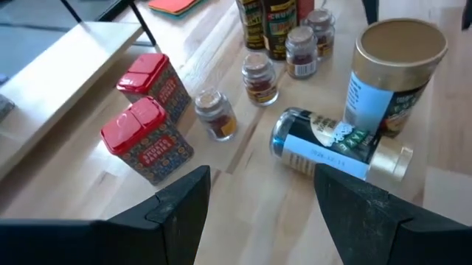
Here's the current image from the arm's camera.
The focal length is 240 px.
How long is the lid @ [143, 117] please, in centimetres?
Around 6.3 cm
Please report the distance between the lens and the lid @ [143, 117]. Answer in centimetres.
Around 23.7 cm
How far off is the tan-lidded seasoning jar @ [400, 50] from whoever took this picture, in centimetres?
Around 17.3 cm
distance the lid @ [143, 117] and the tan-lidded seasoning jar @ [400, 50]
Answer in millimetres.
Around 228 mm
